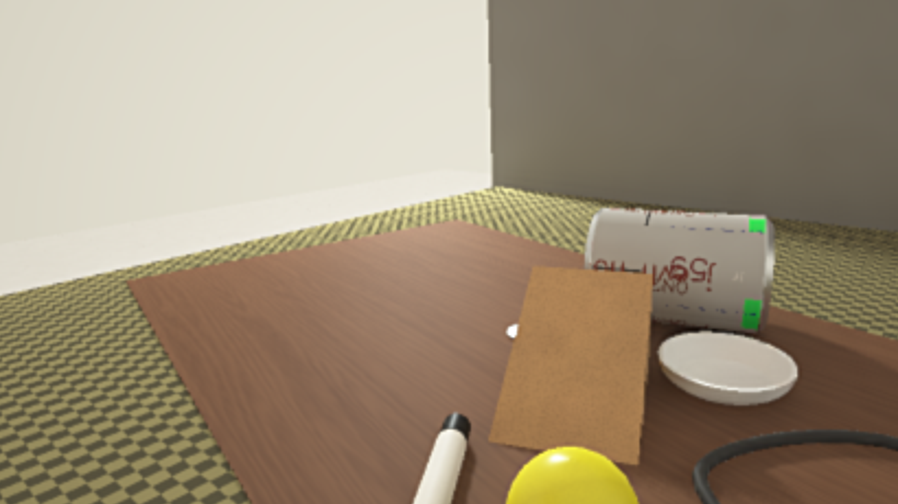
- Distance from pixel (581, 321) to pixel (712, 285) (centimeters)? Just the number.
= 9.5
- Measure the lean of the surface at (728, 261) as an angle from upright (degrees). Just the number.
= 26
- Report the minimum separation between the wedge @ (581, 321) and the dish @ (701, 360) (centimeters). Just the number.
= 0.5
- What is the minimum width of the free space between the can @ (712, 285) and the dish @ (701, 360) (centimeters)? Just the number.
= 1.5
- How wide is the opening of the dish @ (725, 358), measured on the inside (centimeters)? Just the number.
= 6.4
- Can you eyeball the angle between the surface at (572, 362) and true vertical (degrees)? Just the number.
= 58
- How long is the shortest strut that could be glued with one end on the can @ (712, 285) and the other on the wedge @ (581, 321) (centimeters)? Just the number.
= 4.0
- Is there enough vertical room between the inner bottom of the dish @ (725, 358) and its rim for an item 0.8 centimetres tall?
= yes
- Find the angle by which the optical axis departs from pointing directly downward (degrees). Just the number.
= 74
